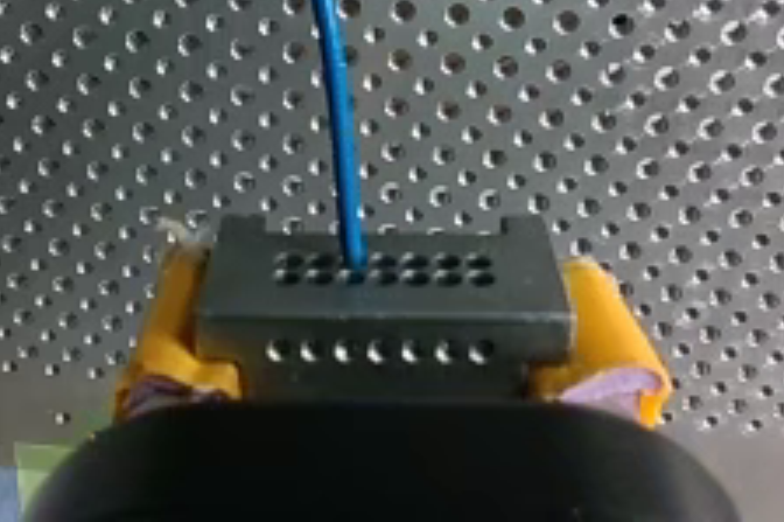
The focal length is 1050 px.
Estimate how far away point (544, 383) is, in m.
0.125
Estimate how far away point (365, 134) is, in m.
0.414
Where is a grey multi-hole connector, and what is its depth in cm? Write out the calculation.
Location: (432, 324)
Endpoints: (197, 308), (568, 308)
Apparent size = 568 - 197 = 371 px
Physical size ~ 4.4 cm
Distance from the camera = focal length * physical size / apparent size = 1050 * 4.4 / 371 = 12.5 cm
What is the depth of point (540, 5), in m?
0.383
